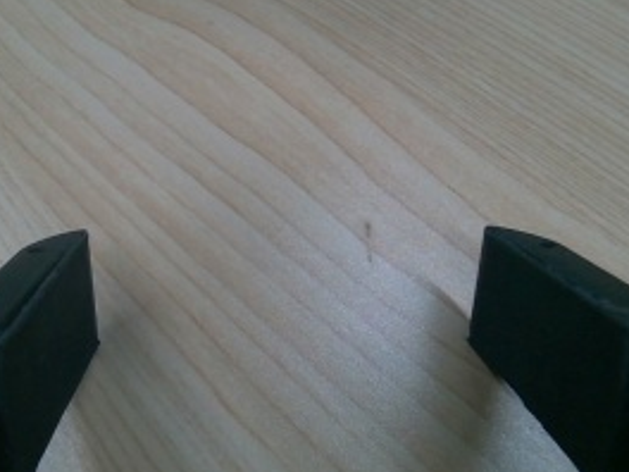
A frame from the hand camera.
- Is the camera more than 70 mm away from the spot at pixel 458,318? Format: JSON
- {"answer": true}
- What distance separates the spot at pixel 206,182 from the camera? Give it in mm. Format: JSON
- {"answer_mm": 119}
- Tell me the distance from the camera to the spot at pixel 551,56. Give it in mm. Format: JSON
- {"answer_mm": 150}
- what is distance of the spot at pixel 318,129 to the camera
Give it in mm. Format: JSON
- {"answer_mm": 129}
